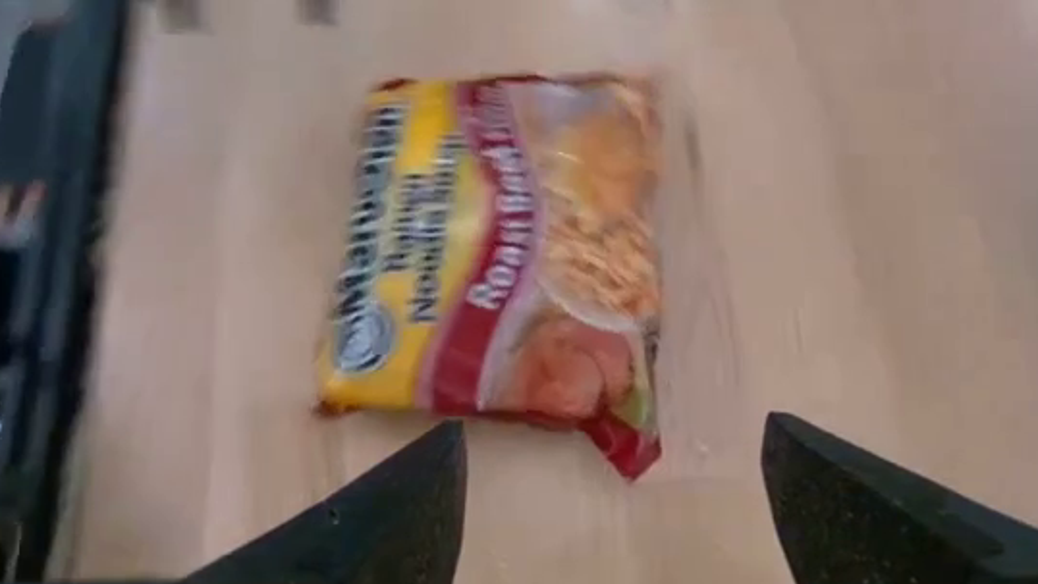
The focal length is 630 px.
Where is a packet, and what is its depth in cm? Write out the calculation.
Position in the image: (500, 241)
Edges: (339, 271), (661, 276)
Span in the image = √((661 − 339)² + (276 − 271)²) = 322 px
Actual span ≈ 10.1 cm
Depth = focal length × actual span ÷ span in the image = 630 × 10.1 ÷ 322 = 19.8 cm
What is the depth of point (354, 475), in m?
0.207
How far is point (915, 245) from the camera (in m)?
0.224
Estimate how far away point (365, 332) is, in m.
0.188
